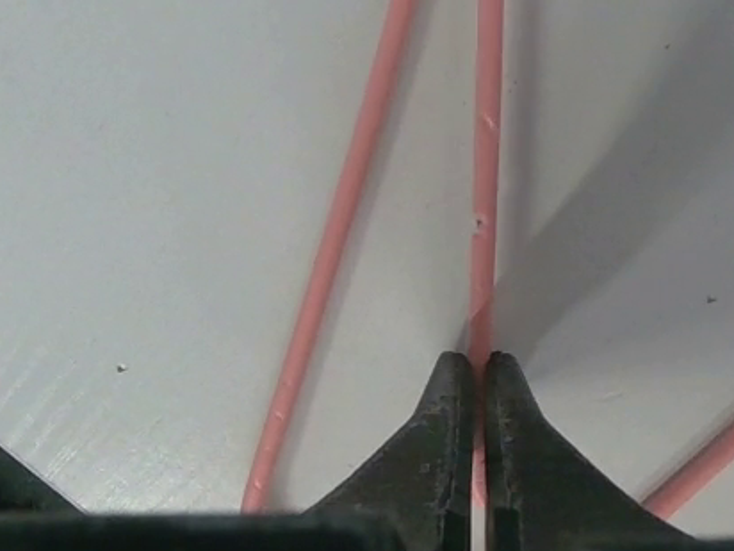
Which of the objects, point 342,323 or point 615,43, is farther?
point 342,323

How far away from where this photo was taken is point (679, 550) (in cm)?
3.1

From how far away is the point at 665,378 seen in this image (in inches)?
5.66

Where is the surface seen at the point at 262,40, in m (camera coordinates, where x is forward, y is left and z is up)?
(0.146, 0.018, 0.043)

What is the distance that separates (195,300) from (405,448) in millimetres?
75

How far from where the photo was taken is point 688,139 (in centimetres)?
13.5

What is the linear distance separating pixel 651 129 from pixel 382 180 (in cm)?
5.1

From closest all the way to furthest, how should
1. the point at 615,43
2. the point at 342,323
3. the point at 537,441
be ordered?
the point at 537,441, the point at 615,43, the point at 342,323

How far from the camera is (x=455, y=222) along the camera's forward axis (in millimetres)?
146

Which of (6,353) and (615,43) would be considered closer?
(615,43)

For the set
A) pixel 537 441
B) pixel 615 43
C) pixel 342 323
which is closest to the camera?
pixel 537 441

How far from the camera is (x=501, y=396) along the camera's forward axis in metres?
0.12

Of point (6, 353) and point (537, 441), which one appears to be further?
point (6, 353)

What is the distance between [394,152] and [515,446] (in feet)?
0.23

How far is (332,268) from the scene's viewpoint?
0.498 ft

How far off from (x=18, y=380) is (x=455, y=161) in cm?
10.0

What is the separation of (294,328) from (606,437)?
6.6 centimetres

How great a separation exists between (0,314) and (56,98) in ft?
0.15

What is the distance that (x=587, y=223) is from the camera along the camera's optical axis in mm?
141

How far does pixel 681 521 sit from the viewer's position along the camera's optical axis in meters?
0.15

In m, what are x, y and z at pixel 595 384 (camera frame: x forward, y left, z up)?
(0.147, -0.045, -0.022)

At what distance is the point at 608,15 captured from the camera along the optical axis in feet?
0.44

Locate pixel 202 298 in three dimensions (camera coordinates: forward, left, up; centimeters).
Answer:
(15.8, 3.2, -0.5)
